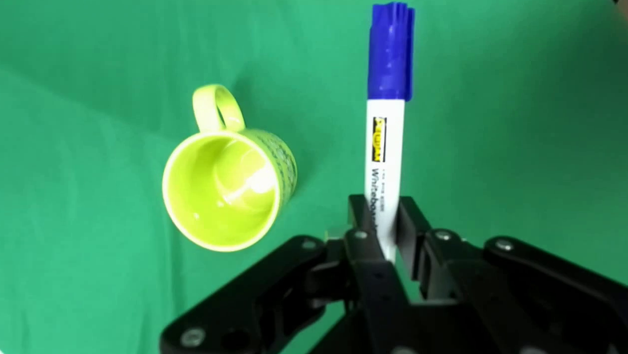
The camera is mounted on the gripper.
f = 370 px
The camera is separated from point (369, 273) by 9.9 centimetres.
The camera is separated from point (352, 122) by 33.4 centimetres.
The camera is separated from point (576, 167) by 32.1 centimetres.
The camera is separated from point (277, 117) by 34.1 centimetres.
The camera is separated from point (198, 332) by 8.4 centimetres.
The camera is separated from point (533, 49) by 30.7 centimetres.
